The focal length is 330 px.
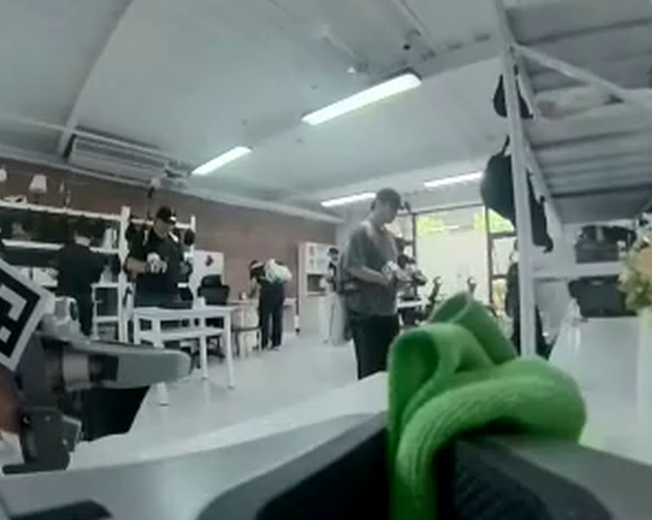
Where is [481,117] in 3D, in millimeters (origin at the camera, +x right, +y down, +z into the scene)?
(1703, -1654, 3275)

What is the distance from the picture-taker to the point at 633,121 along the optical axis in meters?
0.62

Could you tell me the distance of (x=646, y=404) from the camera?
311 millimetres

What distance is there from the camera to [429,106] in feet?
10.51

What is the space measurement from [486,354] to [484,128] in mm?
4204

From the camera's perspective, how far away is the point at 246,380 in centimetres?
348.8

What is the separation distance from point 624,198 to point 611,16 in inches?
41.31

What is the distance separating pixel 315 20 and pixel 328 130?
1716 mm

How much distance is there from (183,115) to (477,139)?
357.4 cm

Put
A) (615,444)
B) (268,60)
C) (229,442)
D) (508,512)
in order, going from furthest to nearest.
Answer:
(268,60), (229,442), (615,444), (508,512)

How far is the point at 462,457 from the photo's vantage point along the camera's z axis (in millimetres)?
76

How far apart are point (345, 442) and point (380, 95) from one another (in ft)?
9.23

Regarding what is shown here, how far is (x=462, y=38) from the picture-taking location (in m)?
2.16

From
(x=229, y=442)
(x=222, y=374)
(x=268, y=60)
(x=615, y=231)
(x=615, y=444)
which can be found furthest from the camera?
(x=222, y=374)

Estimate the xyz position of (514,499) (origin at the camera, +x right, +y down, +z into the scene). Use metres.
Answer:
(0.038, 0.055, 0.056)

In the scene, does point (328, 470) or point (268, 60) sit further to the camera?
point (268, 60)

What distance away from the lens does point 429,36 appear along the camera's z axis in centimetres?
220.6

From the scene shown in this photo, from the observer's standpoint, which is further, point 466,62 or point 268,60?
point 268,60

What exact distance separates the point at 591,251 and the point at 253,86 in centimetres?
319.3

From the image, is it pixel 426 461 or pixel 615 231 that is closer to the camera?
pixel 426 461

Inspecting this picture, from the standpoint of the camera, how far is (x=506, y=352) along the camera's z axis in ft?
0.32

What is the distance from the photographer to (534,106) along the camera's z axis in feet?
2.34

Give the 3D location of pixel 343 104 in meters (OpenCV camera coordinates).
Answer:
(0.103, -1.313, 2.663)
